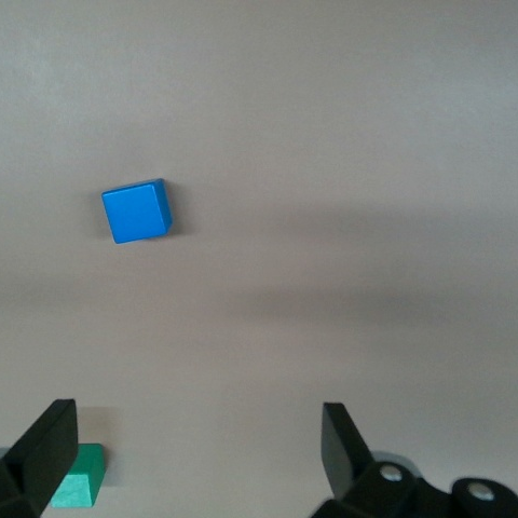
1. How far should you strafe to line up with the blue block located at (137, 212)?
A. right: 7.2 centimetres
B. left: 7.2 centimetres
B
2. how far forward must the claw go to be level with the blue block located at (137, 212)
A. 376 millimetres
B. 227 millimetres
B
